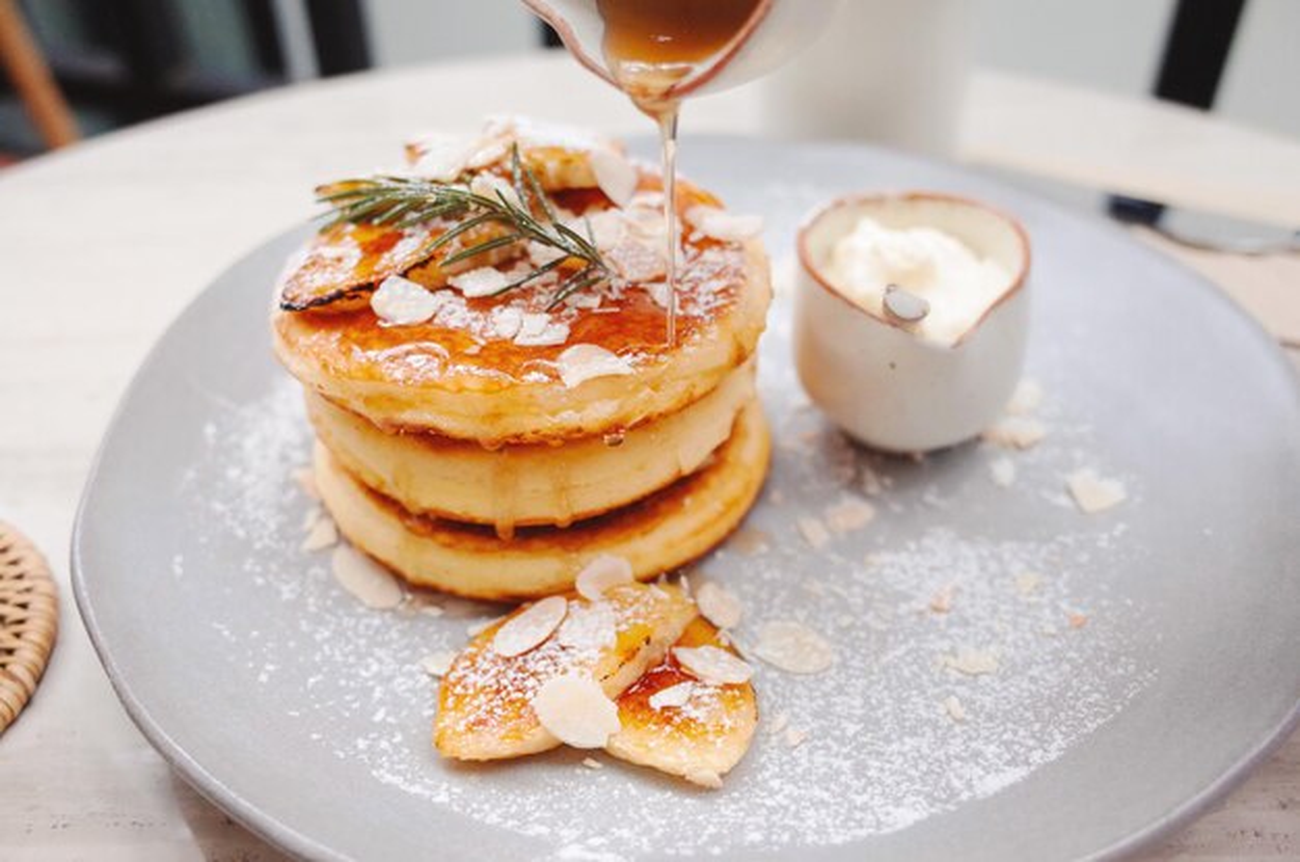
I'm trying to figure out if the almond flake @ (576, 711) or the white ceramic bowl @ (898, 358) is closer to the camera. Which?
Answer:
The almond flake sits closer.
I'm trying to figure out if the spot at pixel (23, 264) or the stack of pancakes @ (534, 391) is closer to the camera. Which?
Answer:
The stack of pancakes @ (534, 391) sits closer.
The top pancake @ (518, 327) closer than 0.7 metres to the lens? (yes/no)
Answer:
Yes
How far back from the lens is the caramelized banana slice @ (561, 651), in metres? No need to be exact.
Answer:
Close to 0.35 metres.
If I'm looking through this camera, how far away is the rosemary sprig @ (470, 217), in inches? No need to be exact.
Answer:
That's 15 inches.
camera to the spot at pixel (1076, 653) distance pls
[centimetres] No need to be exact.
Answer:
About 36 centimetres from the camera.
